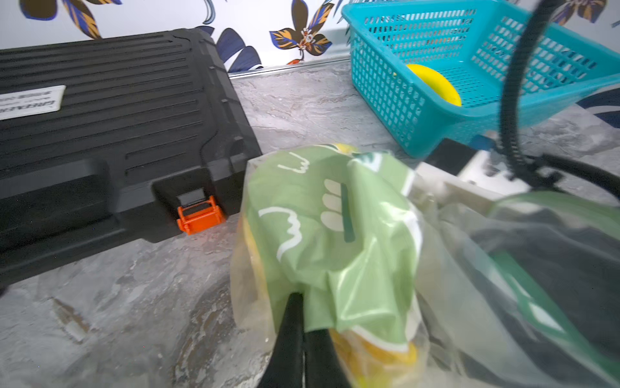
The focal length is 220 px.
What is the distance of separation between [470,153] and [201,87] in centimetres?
27.0

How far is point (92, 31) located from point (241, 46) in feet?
0.695

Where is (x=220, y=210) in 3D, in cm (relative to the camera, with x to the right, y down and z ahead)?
(-8.1, 2.4, 20.5)

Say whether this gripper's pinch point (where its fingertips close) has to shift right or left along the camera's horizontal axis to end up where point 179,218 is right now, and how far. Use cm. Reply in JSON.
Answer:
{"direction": "left", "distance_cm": 11.5}

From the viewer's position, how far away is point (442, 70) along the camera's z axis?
0.463 m

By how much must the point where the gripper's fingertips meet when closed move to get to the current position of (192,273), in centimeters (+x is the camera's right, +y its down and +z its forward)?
(-10.9, 3.0, 11.3)

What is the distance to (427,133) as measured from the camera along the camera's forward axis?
0.261 metres

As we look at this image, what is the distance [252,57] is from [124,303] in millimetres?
399

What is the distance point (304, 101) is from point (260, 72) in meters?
0.131

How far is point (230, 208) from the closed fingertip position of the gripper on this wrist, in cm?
14.9

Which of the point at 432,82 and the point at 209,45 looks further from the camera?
the point at 432,82

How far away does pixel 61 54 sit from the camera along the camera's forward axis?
0.831 feet

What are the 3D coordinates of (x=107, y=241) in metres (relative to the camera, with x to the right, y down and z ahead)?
(-0.162, 0.045, 0.177)

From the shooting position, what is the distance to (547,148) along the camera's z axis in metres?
0.356

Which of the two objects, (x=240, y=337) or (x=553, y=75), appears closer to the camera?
(x=240, y=337)

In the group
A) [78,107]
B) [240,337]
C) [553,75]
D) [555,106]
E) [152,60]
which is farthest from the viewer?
[553,75]

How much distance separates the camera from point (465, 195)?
16.1cm

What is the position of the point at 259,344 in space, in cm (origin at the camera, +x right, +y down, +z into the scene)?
(-3.8, 12.6, 18.2)

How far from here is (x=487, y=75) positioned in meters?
0.444

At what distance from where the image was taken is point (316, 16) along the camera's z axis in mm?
404

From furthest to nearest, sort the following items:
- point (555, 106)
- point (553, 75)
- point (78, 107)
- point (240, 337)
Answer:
point (553, 75) > point (555, 106) > point (78, 107) > point (240, 337)

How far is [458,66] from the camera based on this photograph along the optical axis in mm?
476

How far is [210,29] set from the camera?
361 mm

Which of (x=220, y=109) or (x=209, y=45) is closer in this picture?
(x=220, y=109)

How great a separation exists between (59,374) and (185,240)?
0.118 metres

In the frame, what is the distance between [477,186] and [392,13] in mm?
334

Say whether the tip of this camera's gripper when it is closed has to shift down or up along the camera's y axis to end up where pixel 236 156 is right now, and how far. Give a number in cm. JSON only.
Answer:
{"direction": "up", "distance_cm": 7.3}
